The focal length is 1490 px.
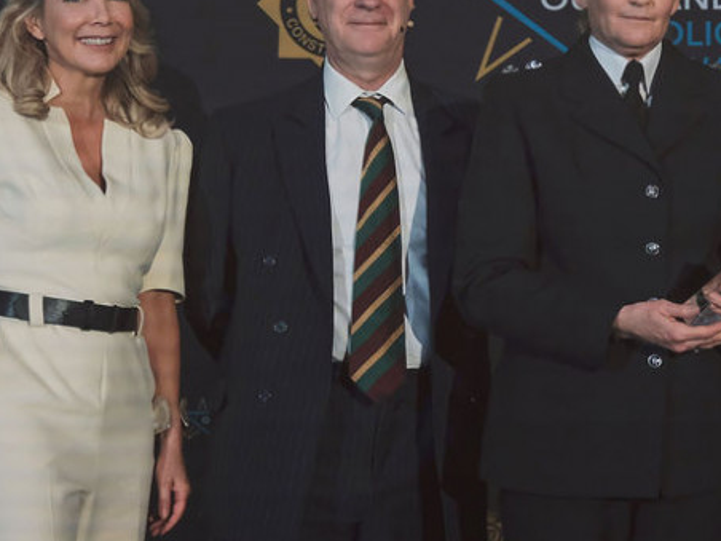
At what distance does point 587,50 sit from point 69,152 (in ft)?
2.69

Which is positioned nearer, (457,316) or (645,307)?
(645,307)

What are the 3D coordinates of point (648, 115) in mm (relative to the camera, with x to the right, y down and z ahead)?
(419, -225, 2136)

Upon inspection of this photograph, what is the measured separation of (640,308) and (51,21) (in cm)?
106

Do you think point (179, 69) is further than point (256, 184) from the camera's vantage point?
Yes

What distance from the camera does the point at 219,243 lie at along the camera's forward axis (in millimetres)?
2543

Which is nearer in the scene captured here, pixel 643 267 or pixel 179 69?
pixel 643 267

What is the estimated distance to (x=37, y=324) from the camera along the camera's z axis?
2291mm

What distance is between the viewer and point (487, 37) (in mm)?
3291

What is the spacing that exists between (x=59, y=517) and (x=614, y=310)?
0.87m

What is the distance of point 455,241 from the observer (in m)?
2.40

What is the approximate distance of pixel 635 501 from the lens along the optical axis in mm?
2040

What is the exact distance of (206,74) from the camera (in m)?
3.31

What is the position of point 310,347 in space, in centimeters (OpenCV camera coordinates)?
(-8, 12, 234)

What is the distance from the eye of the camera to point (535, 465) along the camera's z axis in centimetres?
206

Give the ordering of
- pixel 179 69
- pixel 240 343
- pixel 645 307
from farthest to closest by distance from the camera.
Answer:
pixel 179 69 → pixel 240 343 → pixel 645 307

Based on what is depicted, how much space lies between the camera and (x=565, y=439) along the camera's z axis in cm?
204

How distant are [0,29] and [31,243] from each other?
374 millimetres

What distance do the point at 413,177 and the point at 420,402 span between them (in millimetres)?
377

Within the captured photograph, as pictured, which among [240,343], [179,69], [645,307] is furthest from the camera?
[179,69]

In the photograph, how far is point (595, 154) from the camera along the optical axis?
6.89 ft

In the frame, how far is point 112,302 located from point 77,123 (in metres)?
0.30

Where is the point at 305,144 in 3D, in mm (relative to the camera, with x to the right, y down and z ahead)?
(-89, -206, 2446)
